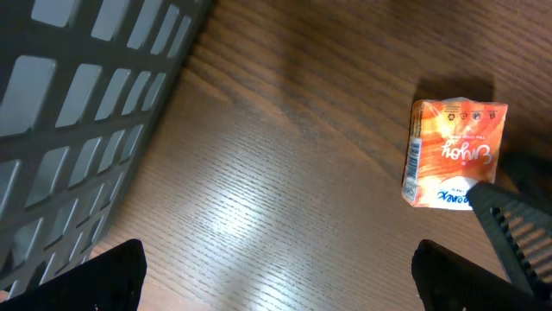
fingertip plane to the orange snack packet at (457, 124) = 4.1 inches.
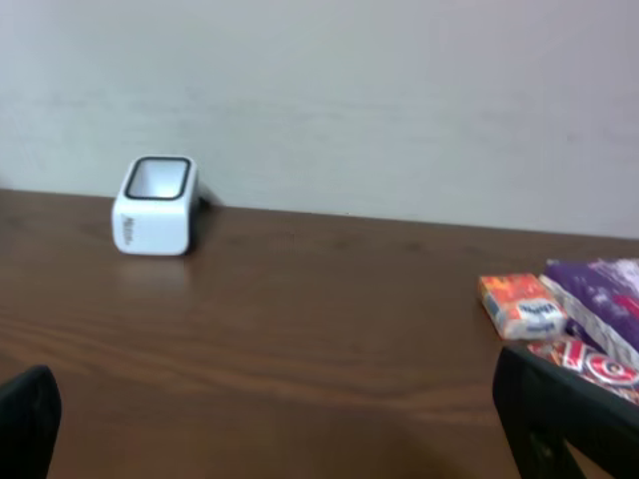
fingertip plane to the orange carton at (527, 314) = 9.6 inches.
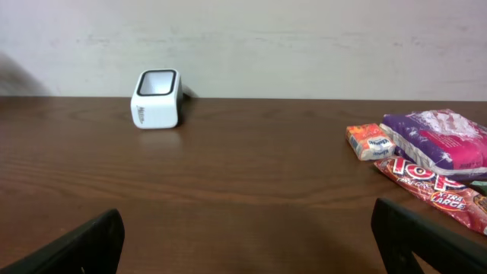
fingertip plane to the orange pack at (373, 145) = 10.6 inches.
